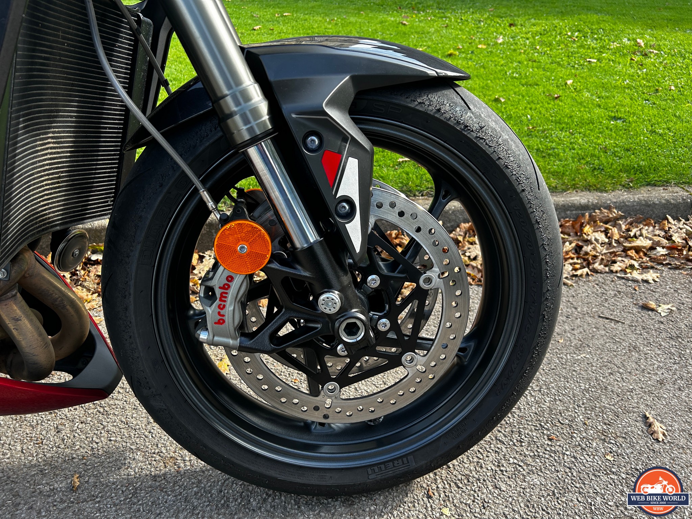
The real width of the black wheel rim @ (400, 422) is roughly 18.5 in.
The estimated width of the motorcycle front wheel @ (344, 442) is 22.5 in.
Physically, the brembo brake caliper @ (232, 277) is about 6.7 in in length.
The estimated depth of the black wheel rim @ (400, 422) from the camera is 43.4 in.
